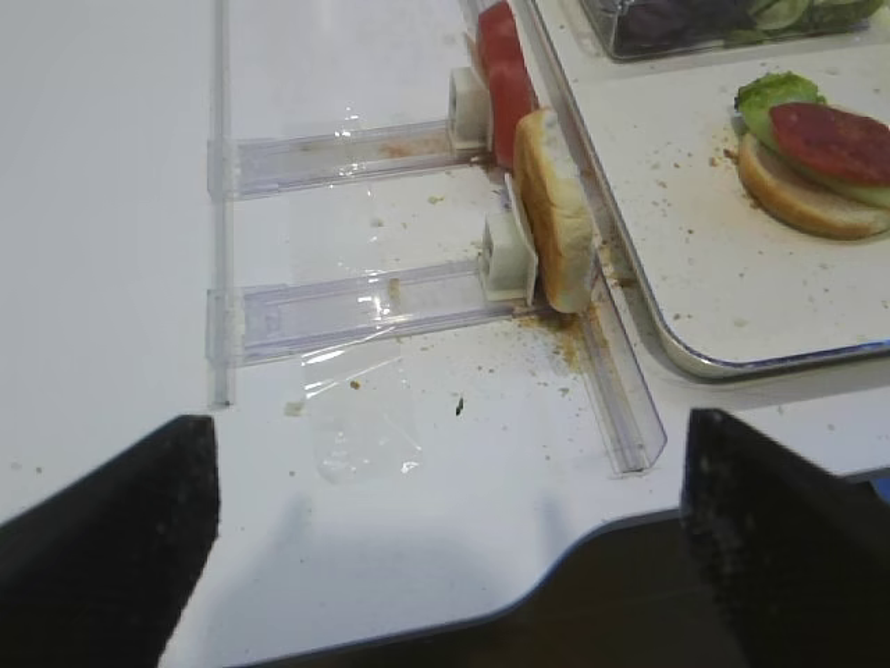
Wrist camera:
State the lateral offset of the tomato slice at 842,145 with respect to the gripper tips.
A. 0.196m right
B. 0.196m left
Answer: A. 0.196m right
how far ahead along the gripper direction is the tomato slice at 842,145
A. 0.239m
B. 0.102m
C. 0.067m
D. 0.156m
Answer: A. 0.239m
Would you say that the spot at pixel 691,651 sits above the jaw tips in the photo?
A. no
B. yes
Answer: A. no
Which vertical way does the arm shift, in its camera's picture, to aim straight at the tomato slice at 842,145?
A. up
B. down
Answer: A. up
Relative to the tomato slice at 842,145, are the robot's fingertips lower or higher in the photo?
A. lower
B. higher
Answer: A. lower
